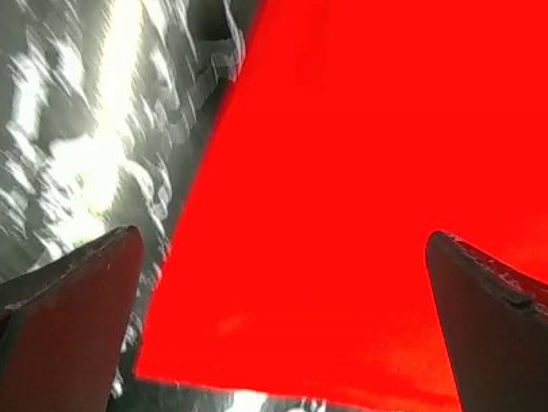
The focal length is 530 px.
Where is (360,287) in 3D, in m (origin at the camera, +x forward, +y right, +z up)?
(0.264, 0.043, -0.041)

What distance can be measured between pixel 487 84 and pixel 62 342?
0.648ft

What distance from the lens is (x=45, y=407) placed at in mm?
96

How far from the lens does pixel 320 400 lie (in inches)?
11.54

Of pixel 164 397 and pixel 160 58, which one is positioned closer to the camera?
pixel 160 58

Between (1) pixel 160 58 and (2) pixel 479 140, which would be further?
(2) pixel 479 140

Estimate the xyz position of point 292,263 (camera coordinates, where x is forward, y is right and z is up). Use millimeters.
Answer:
(257, 9, -27)

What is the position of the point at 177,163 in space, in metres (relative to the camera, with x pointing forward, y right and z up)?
(0.233, -0.042, 0.019)

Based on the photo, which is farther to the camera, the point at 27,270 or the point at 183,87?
the point at 27,270

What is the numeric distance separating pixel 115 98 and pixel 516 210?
0.19 meters

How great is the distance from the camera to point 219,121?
0.743 ft

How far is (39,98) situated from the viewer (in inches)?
8.61

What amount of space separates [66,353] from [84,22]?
0.15 meters

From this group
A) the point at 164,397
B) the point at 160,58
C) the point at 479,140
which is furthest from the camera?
the point at 164,397

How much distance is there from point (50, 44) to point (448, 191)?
184 millimetres

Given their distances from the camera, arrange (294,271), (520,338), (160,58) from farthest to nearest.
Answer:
1. (294,271)
2. (160,58)
3. (520,338)

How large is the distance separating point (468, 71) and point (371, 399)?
182 millimetres

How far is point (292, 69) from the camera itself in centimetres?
21.9

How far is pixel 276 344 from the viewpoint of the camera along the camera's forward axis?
0.905 ft

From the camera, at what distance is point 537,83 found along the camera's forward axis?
0.23m

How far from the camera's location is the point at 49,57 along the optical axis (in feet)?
0.70

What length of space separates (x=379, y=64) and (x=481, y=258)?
122 millimetres

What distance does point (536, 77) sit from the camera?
0.23 m
